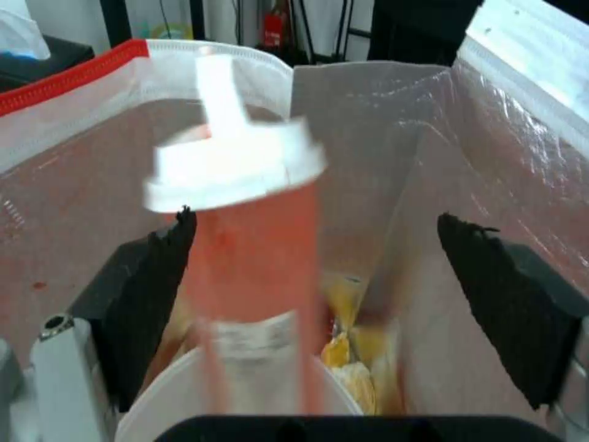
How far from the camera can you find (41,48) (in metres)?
0.514

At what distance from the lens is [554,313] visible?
73 millimetres

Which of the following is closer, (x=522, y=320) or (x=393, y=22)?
(x=522, y=320)

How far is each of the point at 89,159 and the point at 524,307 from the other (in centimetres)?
20.9

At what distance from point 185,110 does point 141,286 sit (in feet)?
0.484

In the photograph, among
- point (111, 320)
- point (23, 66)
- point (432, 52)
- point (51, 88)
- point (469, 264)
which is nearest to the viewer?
point (111, 320)

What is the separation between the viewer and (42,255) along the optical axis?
0.569 feet

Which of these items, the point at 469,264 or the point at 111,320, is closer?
the point at 111,320

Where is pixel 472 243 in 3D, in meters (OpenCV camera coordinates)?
(0.061, 0.006, 0.101)

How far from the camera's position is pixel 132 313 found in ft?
0.259

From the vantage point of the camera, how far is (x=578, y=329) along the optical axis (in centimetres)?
6.9

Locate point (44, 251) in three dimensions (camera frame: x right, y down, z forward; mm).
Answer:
(-146, 14, 173)

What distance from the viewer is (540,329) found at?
7.7 centimetres

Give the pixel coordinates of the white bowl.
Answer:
(329, 396)

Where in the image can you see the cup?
(251,245)

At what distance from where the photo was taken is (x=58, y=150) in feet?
0.514

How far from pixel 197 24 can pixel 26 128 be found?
1278 millimetres

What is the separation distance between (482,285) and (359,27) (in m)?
2.781

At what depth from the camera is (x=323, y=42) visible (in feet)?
9.026
